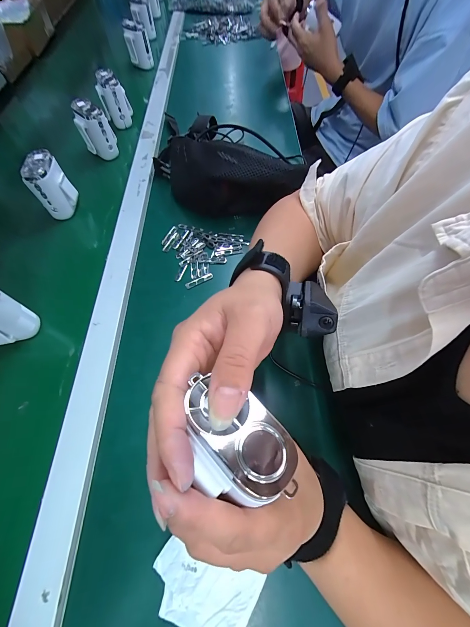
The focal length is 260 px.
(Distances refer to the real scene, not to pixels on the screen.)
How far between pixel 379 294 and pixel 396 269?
0.025 m

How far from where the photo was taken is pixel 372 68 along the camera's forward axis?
61.1 centimetres

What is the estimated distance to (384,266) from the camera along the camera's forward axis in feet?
0.702

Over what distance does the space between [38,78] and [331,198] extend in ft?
3.627

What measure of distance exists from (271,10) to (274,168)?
0.474m

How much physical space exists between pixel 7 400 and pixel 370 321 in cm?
74.8

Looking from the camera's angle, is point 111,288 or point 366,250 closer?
point 366,250

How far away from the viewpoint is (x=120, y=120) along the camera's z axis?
1.886 ft

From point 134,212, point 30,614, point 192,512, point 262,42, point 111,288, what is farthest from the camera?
point 262,42

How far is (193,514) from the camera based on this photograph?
0.111 metres

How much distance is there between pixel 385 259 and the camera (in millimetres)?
213

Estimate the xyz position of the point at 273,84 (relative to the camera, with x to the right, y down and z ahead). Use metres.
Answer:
(0.103, -0.619, 0.706)

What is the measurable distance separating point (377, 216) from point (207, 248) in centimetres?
25.6

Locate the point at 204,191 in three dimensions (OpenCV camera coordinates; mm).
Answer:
(-46, -184, 392)

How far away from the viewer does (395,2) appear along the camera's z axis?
50.3 cm

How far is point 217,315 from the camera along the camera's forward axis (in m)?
0.158

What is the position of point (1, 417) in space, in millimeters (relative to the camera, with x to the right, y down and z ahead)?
(-520, 232, 570)

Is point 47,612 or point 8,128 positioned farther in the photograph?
point 8,128

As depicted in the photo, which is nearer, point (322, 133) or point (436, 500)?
point (436, 500)

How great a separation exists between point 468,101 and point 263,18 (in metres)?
0.632

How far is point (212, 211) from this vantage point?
433 mm

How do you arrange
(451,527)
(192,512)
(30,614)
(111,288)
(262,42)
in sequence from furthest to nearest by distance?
(262,42) > (111,288) > (30,614) > (451,527) > (192,512)

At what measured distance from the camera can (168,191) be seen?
0.479 metres
